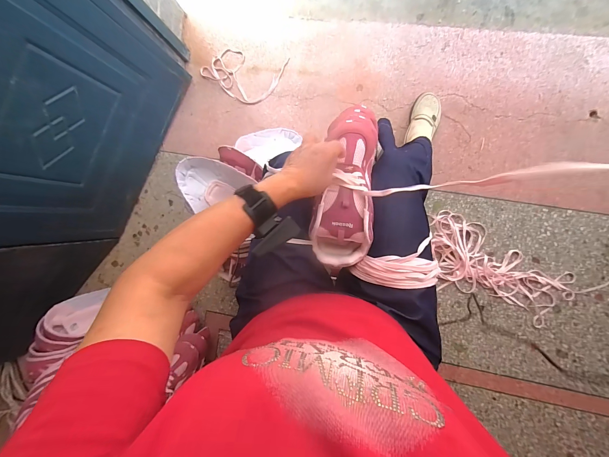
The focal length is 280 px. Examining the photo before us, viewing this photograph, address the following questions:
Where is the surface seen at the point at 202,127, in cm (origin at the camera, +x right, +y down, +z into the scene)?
(-37.1, -36.5, 101.3)

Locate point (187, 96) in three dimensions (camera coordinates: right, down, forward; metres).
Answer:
(-0.423, -0.476, 1.007)

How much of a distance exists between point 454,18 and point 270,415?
1248mm

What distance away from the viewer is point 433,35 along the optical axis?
921 mm

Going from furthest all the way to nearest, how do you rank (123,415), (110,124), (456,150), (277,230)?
(456,150) → (110,124) → (277,230) → (123,415)

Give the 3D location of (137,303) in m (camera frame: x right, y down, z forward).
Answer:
(-0.150, 0.068, 0.250)

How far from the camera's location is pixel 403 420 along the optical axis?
0.633 feet

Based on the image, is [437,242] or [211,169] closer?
[211,169]

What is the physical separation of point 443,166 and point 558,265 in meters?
0.466

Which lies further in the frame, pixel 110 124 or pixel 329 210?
pixel 110 124

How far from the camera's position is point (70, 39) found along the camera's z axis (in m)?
0.634

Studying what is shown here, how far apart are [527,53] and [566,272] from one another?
705 mm

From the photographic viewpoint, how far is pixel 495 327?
35.02 inches

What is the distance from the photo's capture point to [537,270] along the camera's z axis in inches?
34.07

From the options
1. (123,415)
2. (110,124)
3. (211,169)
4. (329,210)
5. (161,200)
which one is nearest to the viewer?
(123,415)

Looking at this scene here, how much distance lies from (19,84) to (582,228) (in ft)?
4.985

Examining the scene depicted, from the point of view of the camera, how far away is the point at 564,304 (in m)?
0.862

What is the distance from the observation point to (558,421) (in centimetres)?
89.5

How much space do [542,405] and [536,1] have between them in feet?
4.393

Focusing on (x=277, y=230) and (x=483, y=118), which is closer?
(x=277, y=230)

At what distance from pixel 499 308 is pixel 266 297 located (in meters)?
0.796

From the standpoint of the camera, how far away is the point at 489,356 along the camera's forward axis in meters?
0.899

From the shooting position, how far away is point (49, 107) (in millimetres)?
657
